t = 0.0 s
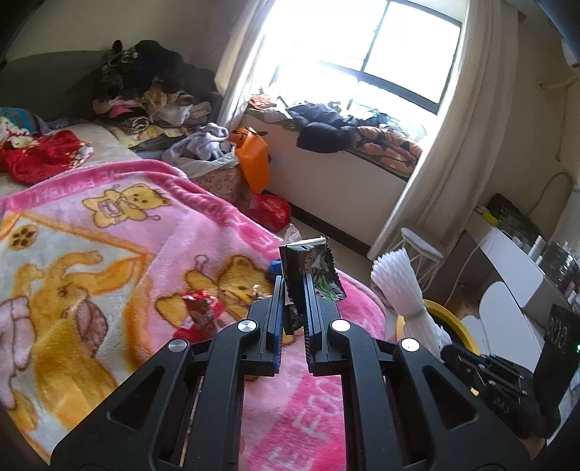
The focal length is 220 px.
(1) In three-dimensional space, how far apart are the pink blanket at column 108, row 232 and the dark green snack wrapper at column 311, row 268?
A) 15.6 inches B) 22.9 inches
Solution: A
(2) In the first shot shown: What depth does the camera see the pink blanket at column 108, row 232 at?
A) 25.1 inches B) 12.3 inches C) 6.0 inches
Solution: B
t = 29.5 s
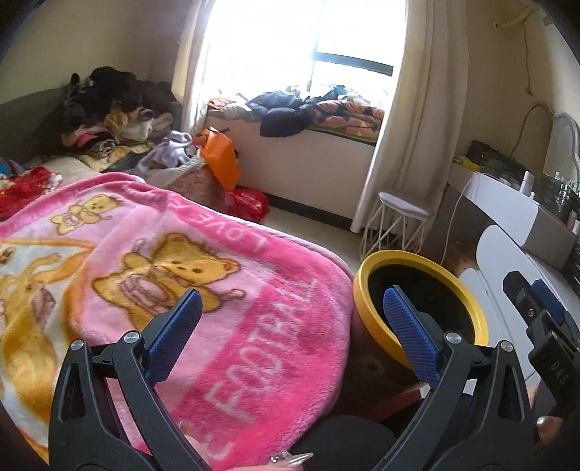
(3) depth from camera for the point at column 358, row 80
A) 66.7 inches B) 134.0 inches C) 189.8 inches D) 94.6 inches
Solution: A
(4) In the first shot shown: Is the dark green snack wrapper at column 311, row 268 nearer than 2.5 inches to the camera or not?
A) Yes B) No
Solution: B
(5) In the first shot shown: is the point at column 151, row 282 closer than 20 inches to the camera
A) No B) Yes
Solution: B
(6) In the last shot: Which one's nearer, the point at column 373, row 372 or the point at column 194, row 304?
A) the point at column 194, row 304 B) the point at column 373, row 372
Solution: A
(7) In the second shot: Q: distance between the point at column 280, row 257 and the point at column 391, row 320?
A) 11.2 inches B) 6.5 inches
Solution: A
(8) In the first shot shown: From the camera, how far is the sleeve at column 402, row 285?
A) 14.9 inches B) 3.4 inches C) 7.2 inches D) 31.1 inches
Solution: C
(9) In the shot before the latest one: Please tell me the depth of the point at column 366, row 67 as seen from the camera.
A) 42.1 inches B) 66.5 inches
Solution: B
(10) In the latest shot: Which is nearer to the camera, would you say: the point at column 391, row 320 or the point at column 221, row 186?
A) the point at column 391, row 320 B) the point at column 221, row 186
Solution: A
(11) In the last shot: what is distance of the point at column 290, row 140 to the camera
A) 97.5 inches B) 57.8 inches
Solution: B
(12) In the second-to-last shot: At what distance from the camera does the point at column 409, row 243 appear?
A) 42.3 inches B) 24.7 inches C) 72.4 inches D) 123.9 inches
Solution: A
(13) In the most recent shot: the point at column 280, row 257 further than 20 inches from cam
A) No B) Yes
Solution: A
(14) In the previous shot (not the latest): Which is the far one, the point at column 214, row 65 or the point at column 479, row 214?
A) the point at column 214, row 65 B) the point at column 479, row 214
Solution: A
